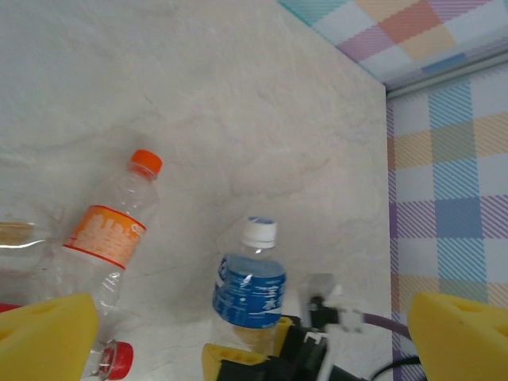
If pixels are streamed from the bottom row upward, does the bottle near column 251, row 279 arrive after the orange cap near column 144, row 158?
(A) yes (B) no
B
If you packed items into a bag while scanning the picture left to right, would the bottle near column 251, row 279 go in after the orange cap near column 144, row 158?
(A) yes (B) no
A
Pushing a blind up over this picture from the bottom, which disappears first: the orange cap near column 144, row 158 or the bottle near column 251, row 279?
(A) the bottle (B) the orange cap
A
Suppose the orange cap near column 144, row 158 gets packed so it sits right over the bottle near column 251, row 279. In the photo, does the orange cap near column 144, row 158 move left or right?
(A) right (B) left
A
